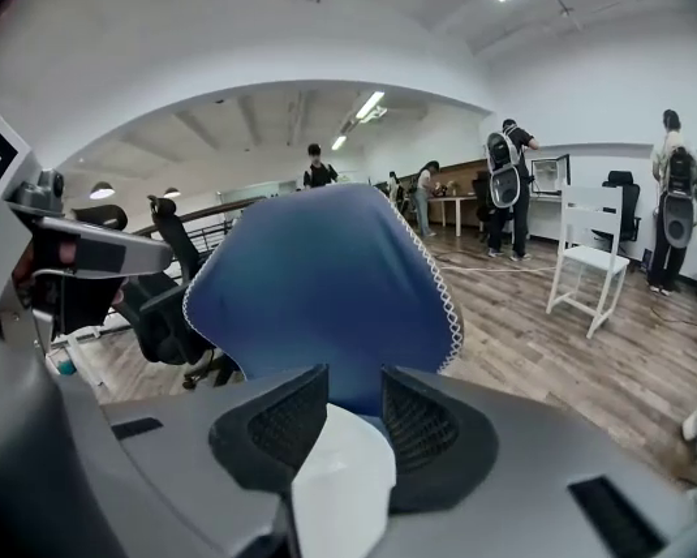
Operator: Camera distance of the spot at pixel (450, 183)? A rough figure will do. Reply in plain English.
Robot: I'd say 354 cm.
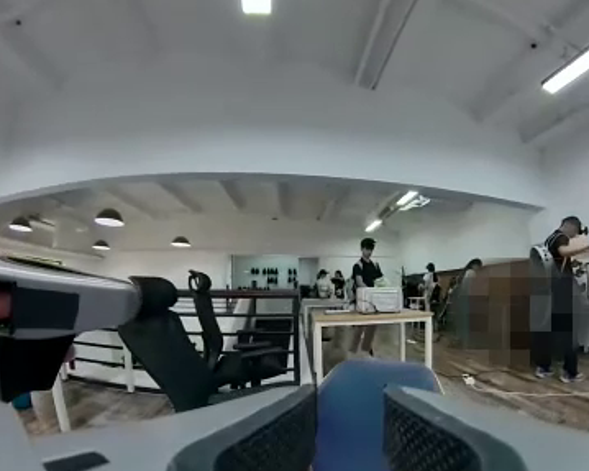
Operator: Camera distance of the spot at pixel (501, 54)? A rough figure will do. Reply in plain English.
Robot: I'd say 169 cm.
